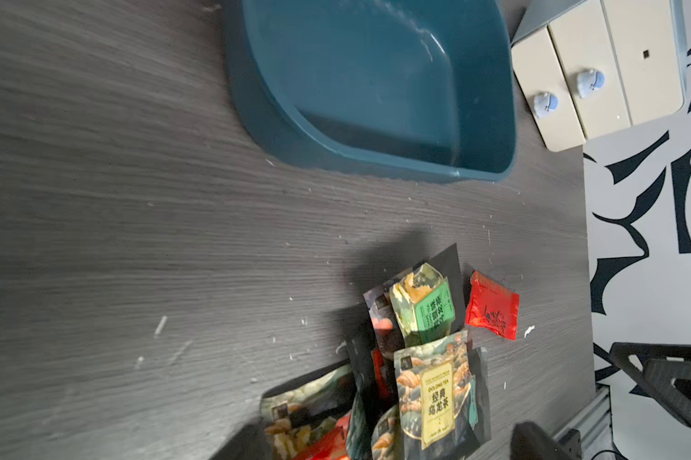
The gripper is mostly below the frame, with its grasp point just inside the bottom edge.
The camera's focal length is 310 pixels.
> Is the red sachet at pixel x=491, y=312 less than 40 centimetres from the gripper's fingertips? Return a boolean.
True
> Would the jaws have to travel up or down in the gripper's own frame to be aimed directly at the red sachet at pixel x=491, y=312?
Down
